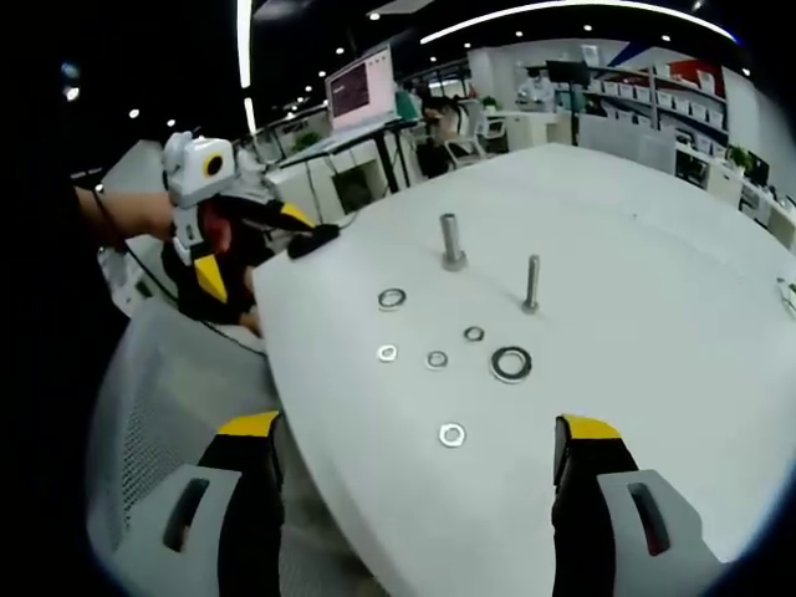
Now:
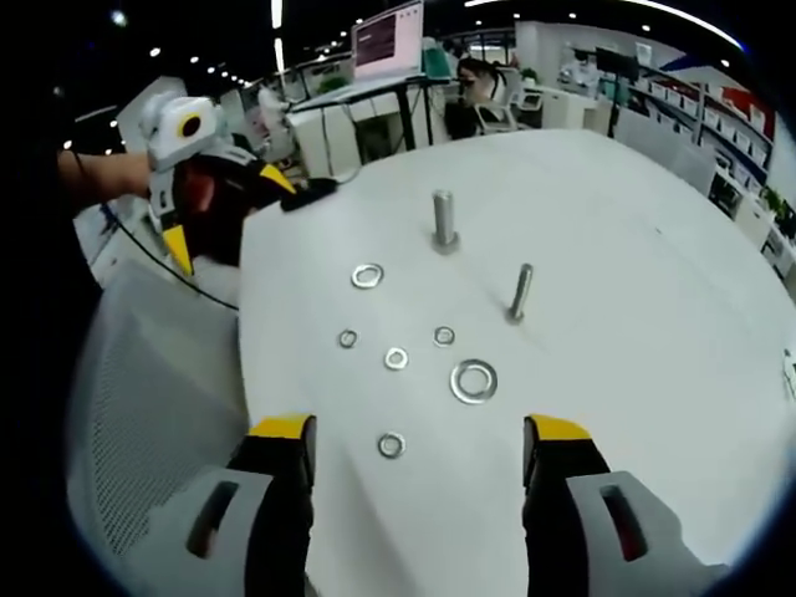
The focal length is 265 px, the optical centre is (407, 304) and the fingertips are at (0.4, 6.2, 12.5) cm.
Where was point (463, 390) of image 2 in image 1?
[504, 373]
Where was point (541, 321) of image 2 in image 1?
[553, 306]
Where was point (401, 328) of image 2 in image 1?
[433, 336]
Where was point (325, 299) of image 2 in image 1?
[355, 324]
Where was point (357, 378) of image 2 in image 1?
[404, 383]
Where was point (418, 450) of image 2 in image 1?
[474, 436]
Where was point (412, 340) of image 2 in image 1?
[446, 343]
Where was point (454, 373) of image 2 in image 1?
[492, 361]
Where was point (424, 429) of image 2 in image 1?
[477, 414]
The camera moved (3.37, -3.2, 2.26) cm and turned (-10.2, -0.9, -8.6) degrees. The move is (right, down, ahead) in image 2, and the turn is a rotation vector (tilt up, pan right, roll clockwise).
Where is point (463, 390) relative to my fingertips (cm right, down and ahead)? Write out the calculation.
In image 1: (504, 373)
Lens distortion: small
With the camera's turn undone = (504, 373) rotated by (10.2, 0.9, 8.6) degrees = (498, 338)
Parallax in y = 338 - 390 = -52 px
Pixels from centre = 338 - 304 = 34 px
Depth = (focal length · move down - pixels from centre · move ahead) / parallax = (265 · (-3.2) - 34 · 2.26) / (-52) = (-848 - 76.84) / (-52) = -924.84 / (-52) = 17.8 cm
Right of the camera ≈ 4.0 cm
Down from the camera ≈ 6.1 cm
Offset = (right, down, depth) - fingertips = (4.0, 6.1, 17.8) - (0.4, 6.2, 12.5) = (3.6, -0.1, 5.3) cm
Between the fingers? no
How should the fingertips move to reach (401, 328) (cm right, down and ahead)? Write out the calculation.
In image 1: (433, 336)
Lens distortion: small
With the camera's turn undone = (433, 336) rotated by (10.2, 0.9, 8.6) degrees = (435, 293)
Parallax in y = 293 - 328 = -35 px
Pixels from centre = 293 - 304 = -11 px
Depth = (focal length · move down - pixels from centre · move ahead) / parallax = (265 · (-3.2) - (-11) · 2.26) / (-35) = (-848 - (-24.86)) / (-35) = -823.14 / (-35) = 23.5 cm
Right of the camera = (x - centre x) · depth / focal length = (401 - 407) · 23.5 / 265 = -0.5 cm
Down from the camera = (y - centre y) · depth / focal length = (328 - 304) · 23.5 / 265 = 2.1 cm
Offset = (right, down, depth) - fingertips = (-0.5, 2.1, 23.5) - (0.4, 6.2, 12.5) = (-0.9, -4.1, 11.0) cm
Between the fingers? no
